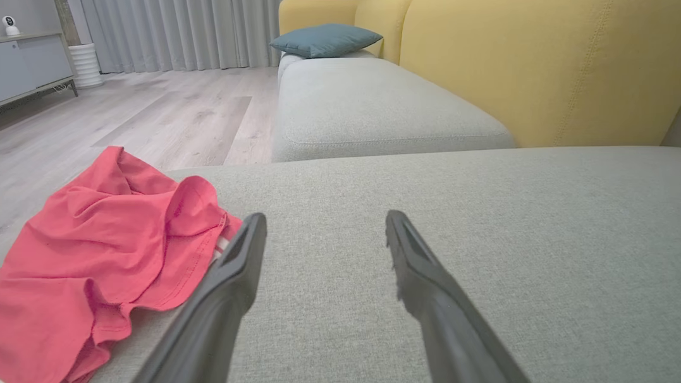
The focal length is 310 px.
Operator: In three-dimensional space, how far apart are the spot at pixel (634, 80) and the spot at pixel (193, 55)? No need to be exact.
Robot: My estimate is 378 cm.
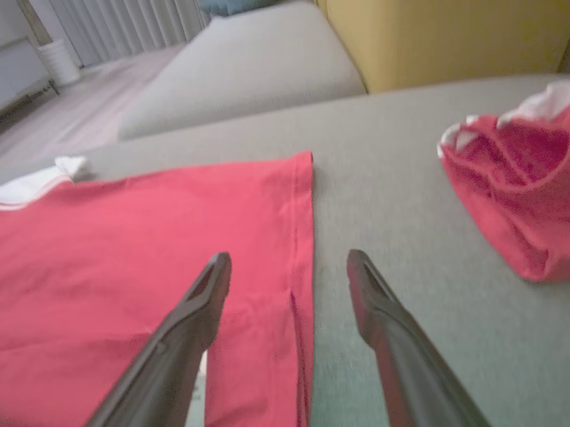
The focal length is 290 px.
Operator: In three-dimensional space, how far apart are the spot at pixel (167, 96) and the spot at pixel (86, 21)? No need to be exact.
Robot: My estimate is 375 cm.
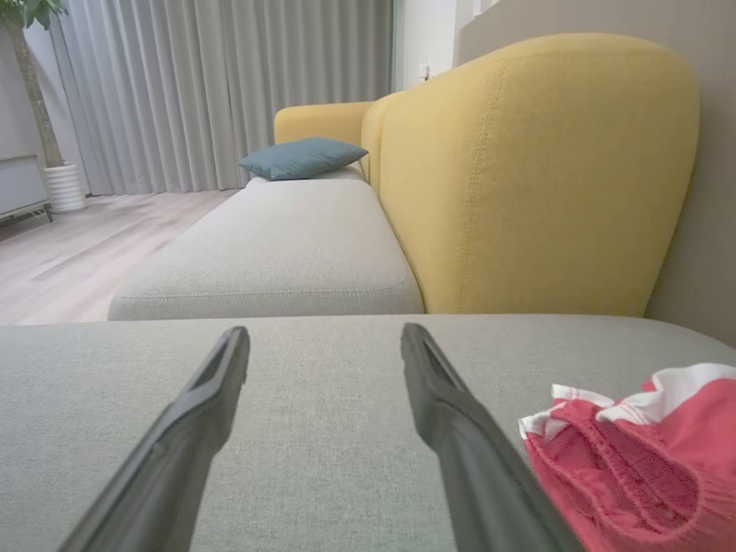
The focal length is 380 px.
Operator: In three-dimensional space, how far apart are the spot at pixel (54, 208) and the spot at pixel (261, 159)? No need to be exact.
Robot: My estimate is 228 cm.
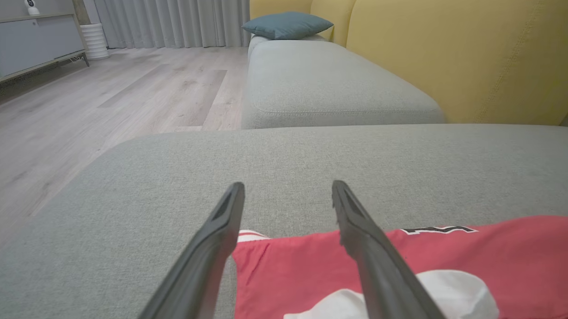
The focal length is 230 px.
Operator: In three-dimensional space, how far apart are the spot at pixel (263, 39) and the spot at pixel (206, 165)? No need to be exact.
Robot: My estimate is 153 cm.
